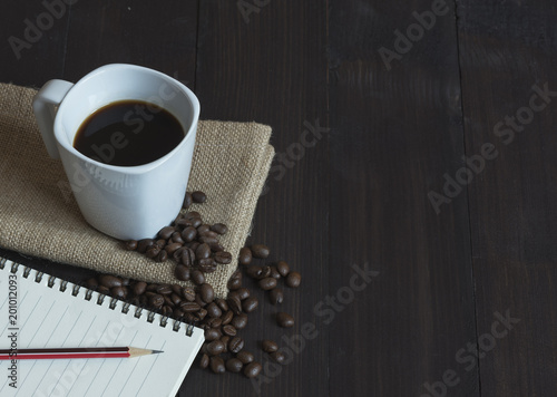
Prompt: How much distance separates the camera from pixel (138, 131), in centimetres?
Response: 68.3

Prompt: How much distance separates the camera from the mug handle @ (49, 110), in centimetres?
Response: 66.5

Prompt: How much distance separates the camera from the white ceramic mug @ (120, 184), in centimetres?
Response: 65.5

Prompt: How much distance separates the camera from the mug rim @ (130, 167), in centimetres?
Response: 64.5

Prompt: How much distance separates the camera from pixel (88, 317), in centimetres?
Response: 68.0

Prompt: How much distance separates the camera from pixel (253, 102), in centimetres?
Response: 81.1

